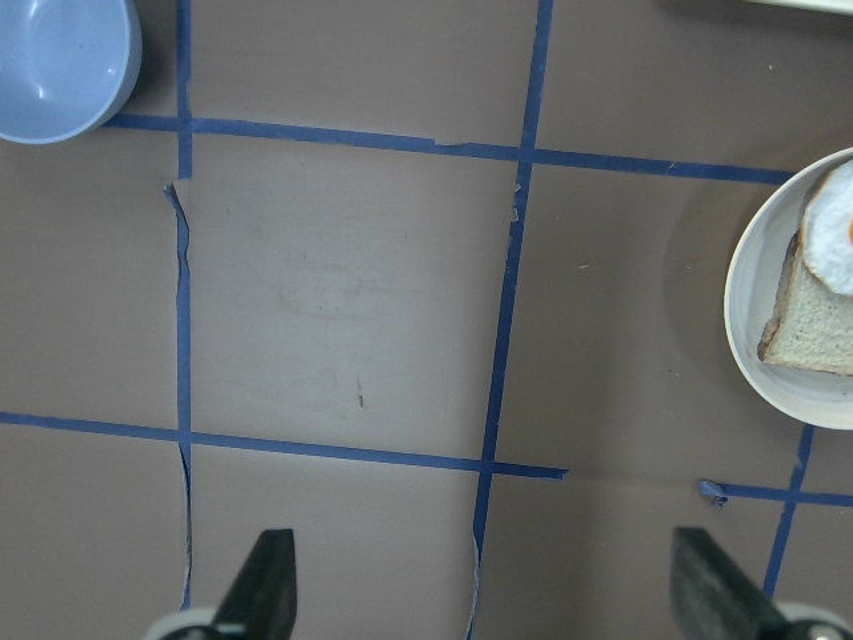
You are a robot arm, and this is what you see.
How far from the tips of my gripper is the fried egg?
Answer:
0.372m
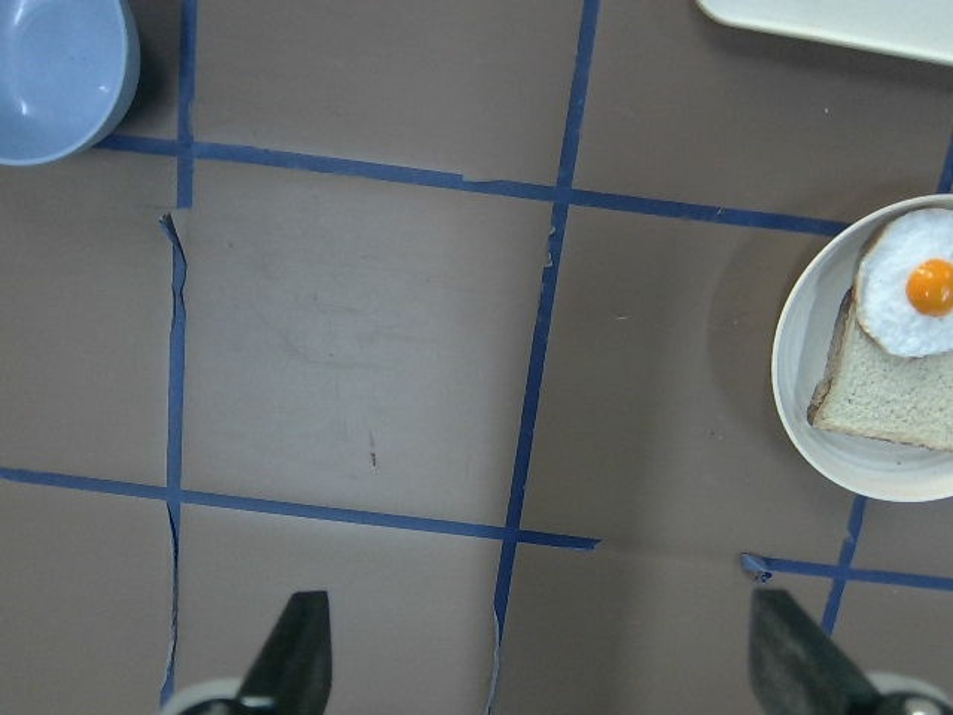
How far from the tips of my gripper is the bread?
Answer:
0.375m
